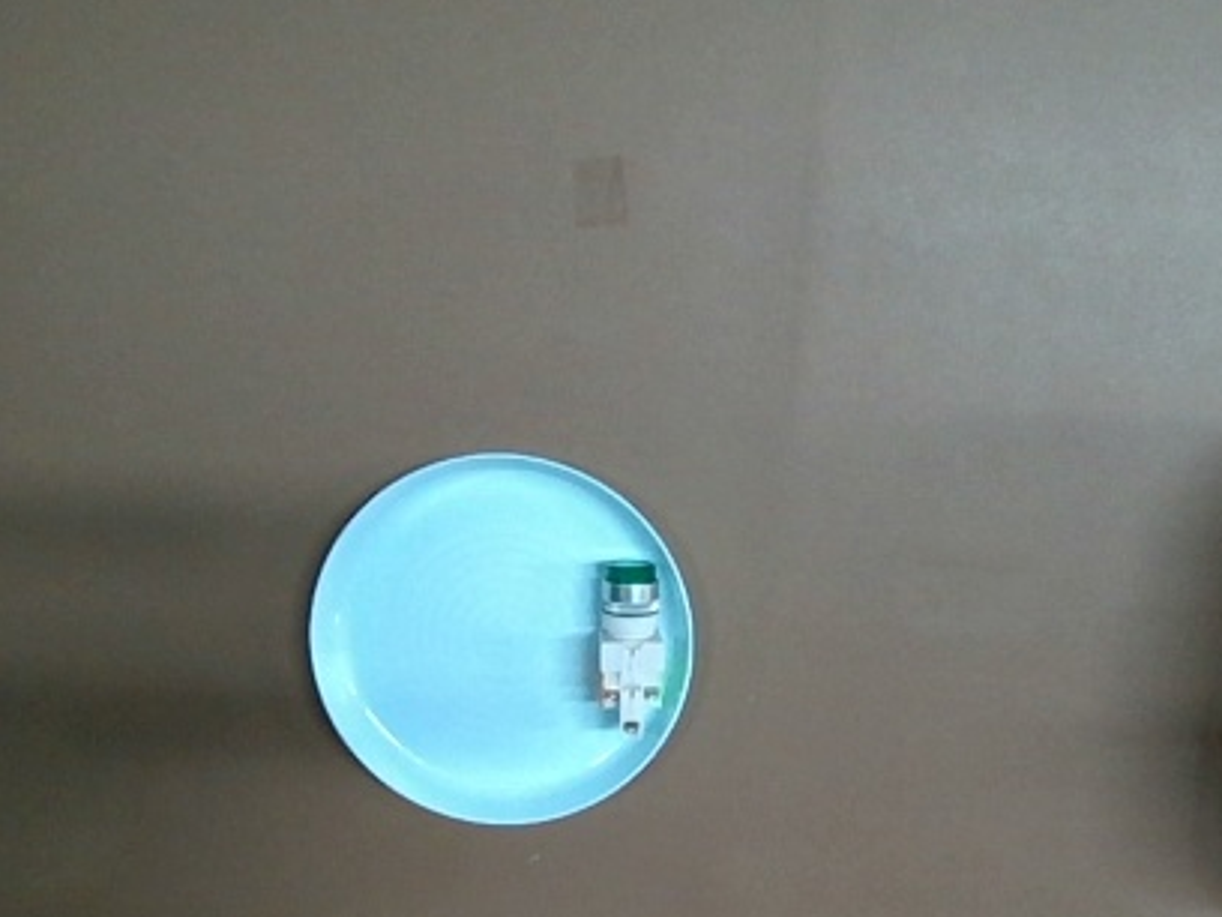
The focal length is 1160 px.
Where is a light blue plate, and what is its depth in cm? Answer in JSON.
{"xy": [456, 594], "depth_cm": 57.0}
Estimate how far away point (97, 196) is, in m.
0.530
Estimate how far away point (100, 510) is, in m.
0.563
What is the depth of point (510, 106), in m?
0.523
